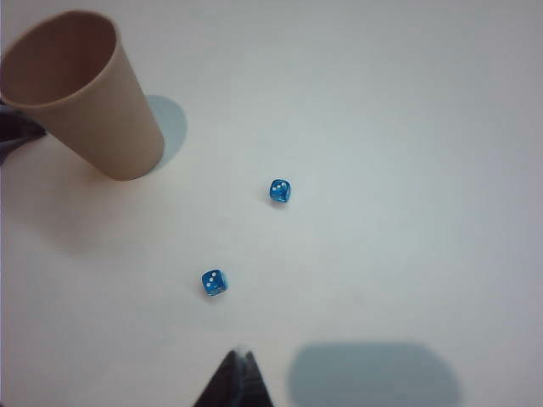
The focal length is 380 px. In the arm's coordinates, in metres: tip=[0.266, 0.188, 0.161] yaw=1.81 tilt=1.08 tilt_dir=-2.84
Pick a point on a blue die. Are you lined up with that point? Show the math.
Blue die: pixel (214, 280)
Where the gripper would land, going straight down: (291, 394)
Gap right in the image ≈ -0.045 m
Gap up in the image ≈ 0.059 m
Image right, in the arm's axes = (cos(yaw), sin(yaw)) = (cos(1.81), sin(1.81)) = (-0.237, 0.972)
Image up, in the arm's axes = (-sin(yaw), cos(yaw)) = (-0.972, -0.237)
Move = gap right * image right + gap up * image up = -0.045 * (-0.237, 0.972) + 0.059 * (-0.972, -0.237) = (-0.047, -0.058) m
Goal = tip + move = (0.266, 0.188) + (-0.047, -0.058) = (0.219, 0.130) m
Length of the move = sqrt((-0.047)^2 + (-0.058)^2) = 0.075 m
Lined up (within 0.02 m)? 0.075 >= 0.02, so no
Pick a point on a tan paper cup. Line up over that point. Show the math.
Tan paper cup: pixel (66, 72)
Where the gripper would land, going straight down: (291, 394)
Gap right in the image ≈ -0.144 m
Gap up in the image ≈ 0.185 m
Image right, in the arm's axes = (cos(yaw), sin(yaw)) = (cos(1.81), sin(1.81)) = (-0.237, 0.972)
Image up, in the arm's axes = (-sin(yaw), cos(yaw)) = (-0.972, -0.237)
Move = gap right * image right + gap up * image up = -0.144 * (-0.237, 0.972) + 0.185 * (-0.972, -0.237) = (-0.146, -0.184) m
Goal = tip + move = (0.266, 0.188) + (-0.146, -0.184) = (0.120, 0.004) m
Length of the move = sqrt((-0.146)^2 + (-0.184)^2) = 0.235 m
Lined up to begin with (within 0.02 m)? 0.235 >= 0.02, so no
